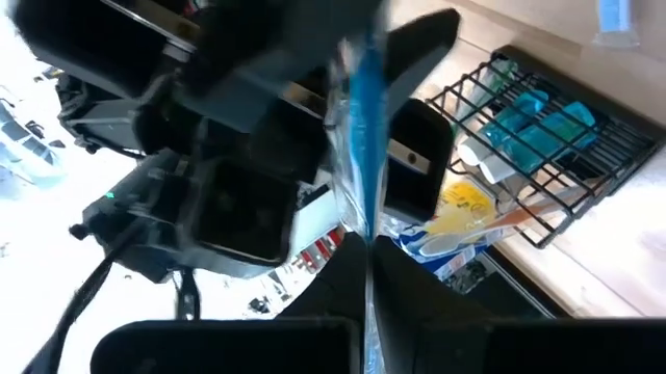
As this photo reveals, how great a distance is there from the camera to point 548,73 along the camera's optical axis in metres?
0.331

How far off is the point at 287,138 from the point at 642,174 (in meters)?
0.338

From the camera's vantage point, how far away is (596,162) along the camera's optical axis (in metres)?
0.292

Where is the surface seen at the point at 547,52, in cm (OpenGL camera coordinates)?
(21.2, 13.8, -33.3)

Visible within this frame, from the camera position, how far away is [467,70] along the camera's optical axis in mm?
441

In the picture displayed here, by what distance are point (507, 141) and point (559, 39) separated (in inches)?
4.28

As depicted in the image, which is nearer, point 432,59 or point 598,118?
point 432,59

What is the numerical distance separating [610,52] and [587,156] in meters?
0.089

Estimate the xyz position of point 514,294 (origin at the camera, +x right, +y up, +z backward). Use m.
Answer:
(0.313, -0.183, -0.585)

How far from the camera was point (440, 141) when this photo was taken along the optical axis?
0.197m

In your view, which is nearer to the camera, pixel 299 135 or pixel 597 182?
pixel 299 135

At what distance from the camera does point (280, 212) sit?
167mm

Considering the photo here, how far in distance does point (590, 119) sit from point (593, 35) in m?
0.072

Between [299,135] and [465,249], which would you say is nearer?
[299,135]

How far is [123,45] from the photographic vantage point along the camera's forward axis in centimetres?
14.6

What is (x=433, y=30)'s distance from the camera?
15.6cm

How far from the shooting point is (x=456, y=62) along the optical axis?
1.489 feet
